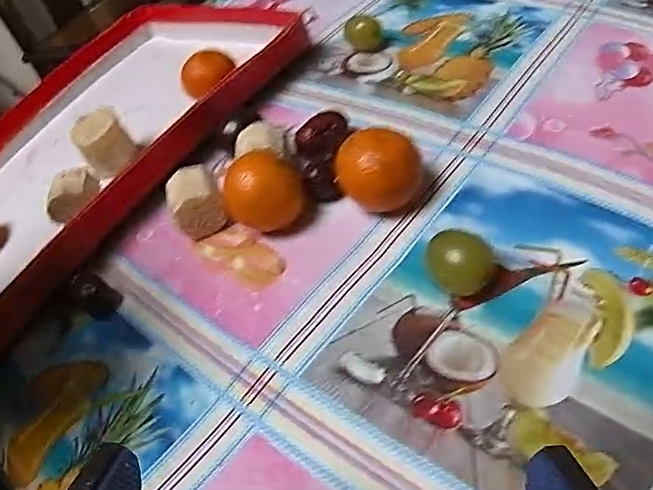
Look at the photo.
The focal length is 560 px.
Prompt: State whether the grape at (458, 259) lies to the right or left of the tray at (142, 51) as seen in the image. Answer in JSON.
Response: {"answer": "right"}

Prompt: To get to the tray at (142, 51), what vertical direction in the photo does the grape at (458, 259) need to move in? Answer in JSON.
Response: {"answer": "up"}

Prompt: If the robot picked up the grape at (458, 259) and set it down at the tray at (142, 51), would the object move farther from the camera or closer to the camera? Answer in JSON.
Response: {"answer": "farther"}

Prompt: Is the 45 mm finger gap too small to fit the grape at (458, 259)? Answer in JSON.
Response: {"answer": false}

